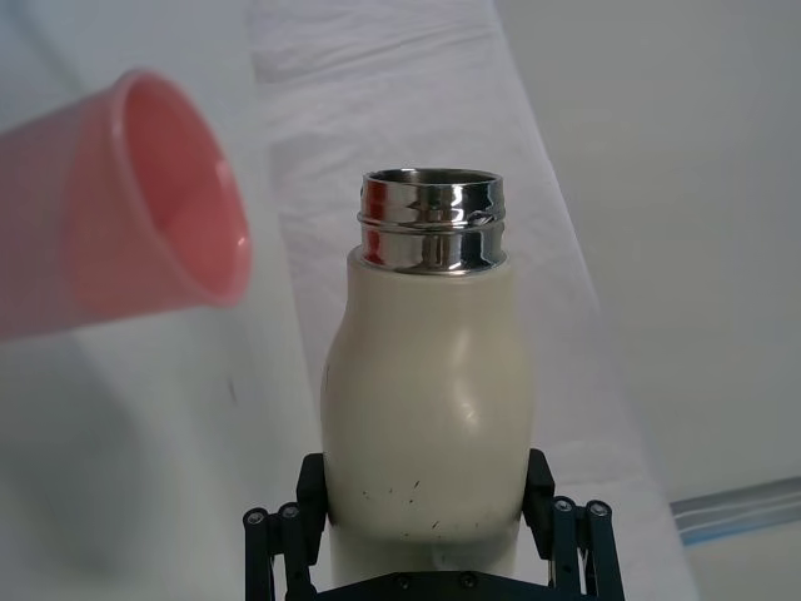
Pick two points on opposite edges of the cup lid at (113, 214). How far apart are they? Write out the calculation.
Actual size ≈ 5.8 cm
Endpoints: (95, 93), (129, 316)
Size in pixels = sqrt((129 - 95)^2 + (316 - 93)^2) = 226 px
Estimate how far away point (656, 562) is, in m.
0.46
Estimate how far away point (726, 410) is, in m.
0.68
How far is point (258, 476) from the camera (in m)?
0.32
